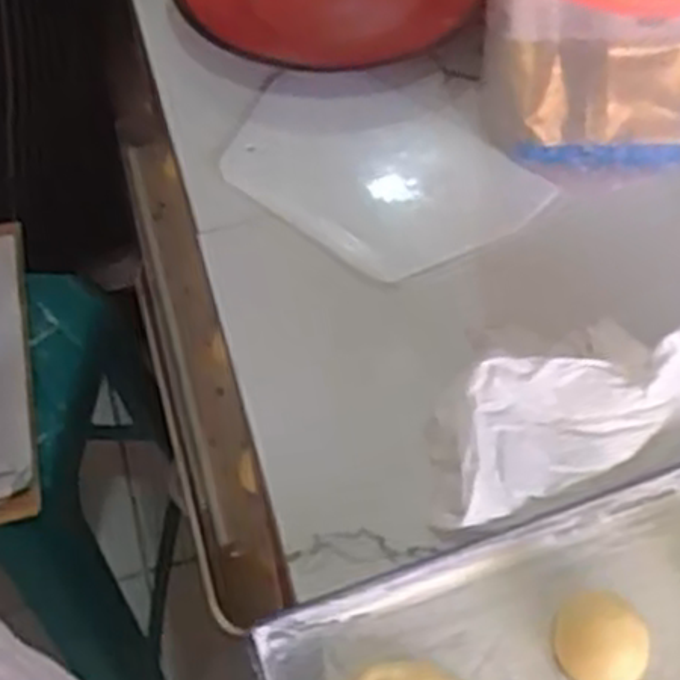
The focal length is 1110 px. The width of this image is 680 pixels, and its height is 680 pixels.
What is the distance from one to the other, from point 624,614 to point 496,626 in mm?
57

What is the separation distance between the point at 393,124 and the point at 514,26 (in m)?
0.11

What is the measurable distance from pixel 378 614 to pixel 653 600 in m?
0.12

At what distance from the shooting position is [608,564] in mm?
504

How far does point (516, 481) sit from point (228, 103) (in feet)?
1.05

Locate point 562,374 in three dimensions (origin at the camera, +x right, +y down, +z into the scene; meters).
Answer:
(0.105, 0.016, 0.515)

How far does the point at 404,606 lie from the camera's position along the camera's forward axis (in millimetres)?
498

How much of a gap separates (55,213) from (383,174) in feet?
3.64

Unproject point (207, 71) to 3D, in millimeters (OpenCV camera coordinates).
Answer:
(-84, -172, 707)

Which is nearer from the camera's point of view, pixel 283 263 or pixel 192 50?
pixel 283 263

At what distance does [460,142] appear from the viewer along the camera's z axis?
0.67 meters

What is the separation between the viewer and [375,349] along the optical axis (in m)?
0.61

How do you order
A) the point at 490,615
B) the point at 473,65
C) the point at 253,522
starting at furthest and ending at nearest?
the point at 253,522 → the point at 473,65 → the point at 490,615

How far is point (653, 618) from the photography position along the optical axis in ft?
1.60

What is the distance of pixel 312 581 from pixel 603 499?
0.14 m

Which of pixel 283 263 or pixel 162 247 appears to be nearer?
pixel 283 263

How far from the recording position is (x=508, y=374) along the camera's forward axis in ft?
1.69

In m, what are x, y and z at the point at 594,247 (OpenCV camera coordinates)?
(0.143, -0.052, 0.610)

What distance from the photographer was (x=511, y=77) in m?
0.62

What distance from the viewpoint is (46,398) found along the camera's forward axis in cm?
100.1

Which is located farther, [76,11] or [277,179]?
[76,11]

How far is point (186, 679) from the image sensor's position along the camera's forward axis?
1.25 meters

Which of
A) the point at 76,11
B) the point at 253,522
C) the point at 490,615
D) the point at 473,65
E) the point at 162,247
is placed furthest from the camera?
the point at 76,11
